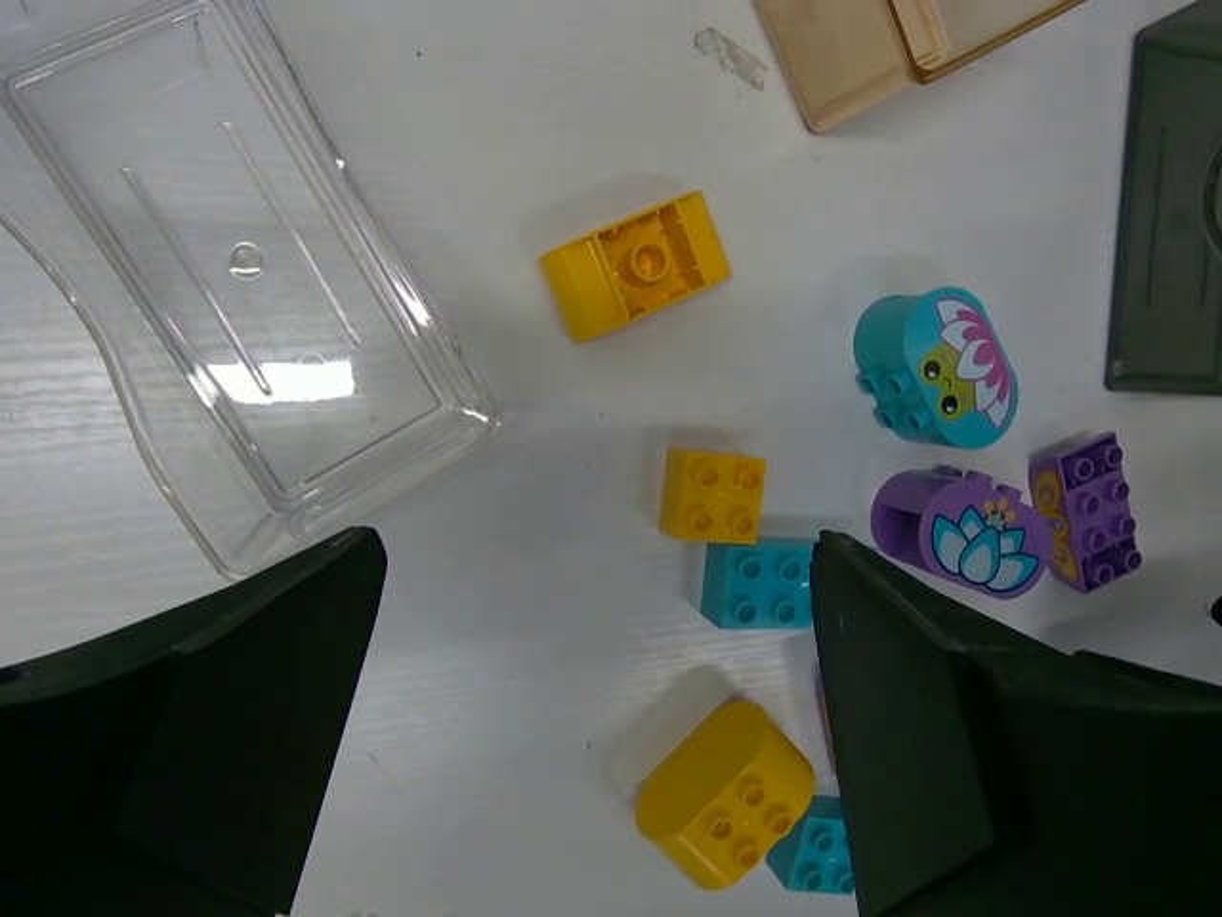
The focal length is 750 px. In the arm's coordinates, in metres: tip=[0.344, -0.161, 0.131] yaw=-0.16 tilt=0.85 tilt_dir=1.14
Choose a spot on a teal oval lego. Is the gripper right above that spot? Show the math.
Teal oval lego: pixel (936, 371)
Going straight down, the gripper lands at: (496, 490)
Error right in the picture ≈ 0.154 m
Error up in the picture ≈ 0.043 m
Picture right, in the arm's axes = (cos(yaw), sin(yaw)) = (cos(-0.16), sin(-0.16)) = (0.987, -0.159)
Picture up, in the arm's axes = (-sin(yaw), cos(yaw)) = (0.159, 0.987)
Move = error right × picture right + error up × picture up = 0.154 × (0.987, -0.159) + 0.043 × (0.159, 0.987) = (0.159, 0.018) m
New position = tip + move = (0.344, -0.161) + (0.159, 0.018) = (0.503, -0.143) m
Length of the move = √(0.159² + 0.018²) = 0.160 m
Lined up (within 0.02 m)? 0.160 ≥ 0.02, so no
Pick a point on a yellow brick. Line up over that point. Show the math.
Yellow brick: pixel (732, 791)
Going straight down, the gripper lands at: (496, 490)
Error right in the picture ≈ 0.076 m
Error up in the picture ≈ -0.103 m
Picture right, in the arm's axes = (cos(yaw), sin(yaw)) = (cos(-0.16), sin(-0.16)) = (0.987, -0.159)
Picture up, in the arm's axes = (-sin(yaw), cos(yaw)) = (0.159, 0.987)
Move = error right × picture right + error up × picture up = 0.076 × (0.987, -0.159) + (-0.103) × (0.159, 0.987) = (0.059, -0.114) m
New position = tip + move = (0.344, -0.161) + (0.059, -0.114) = (0.403, -0.275) m
Length of the move = √(0.059² + (-0.114)²) = 0.128 m
Already lined up (within 0.02 m)? 0.128 ≥ 0.02, so no
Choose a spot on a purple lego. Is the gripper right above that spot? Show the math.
Purple lego: pixel (951, 524)
Going straight down, the gripper lands at: (496, 490)
Error right in the picture ≈ 0.164 m
Error up in the picture ≈ -0.013 m
Picture right, in the arm's axes = (cos(yaw), sin(yaw)) = (cos(-0.16), sin(-0.16)) = (0.987, -0.159)
Picture up, in the arm's axes = (-sin(yaw), cos(yaw)) = (0.159, 0.987)
Move = error right × picture right + error up × picture up = 0.164 × (0.987, -0.159) + (-0.013) × (0.159, 0.987) = (0.160, -0.039) m
New position = tip + move = (0.344, -0.161) + (0.160, -0.039) = (0.504, -0.200) m
Length of the move = √(0.160² + (-0.039)²) = 0.165 m
Lined up (within 0.02 m)? 0.165 ≥ 0.02, so no
